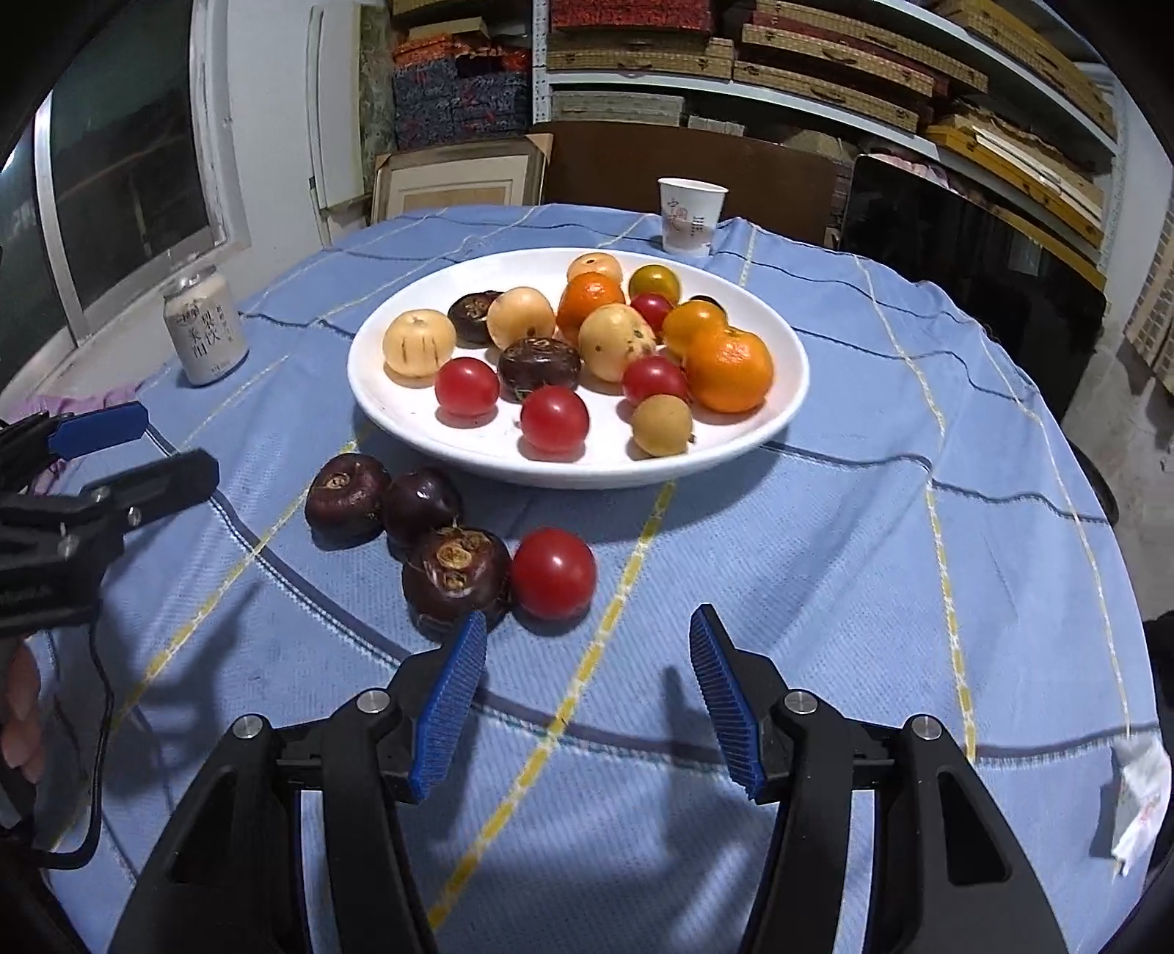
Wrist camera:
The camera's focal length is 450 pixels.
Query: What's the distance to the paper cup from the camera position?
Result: 15.2 inches
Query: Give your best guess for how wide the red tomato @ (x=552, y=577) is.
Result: 1.1 inches
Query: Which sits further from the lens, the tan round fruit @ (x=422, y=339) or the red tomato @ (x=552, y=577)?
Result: the tan round fruit
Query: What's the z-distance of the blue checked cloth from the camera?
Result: 6.9 inches
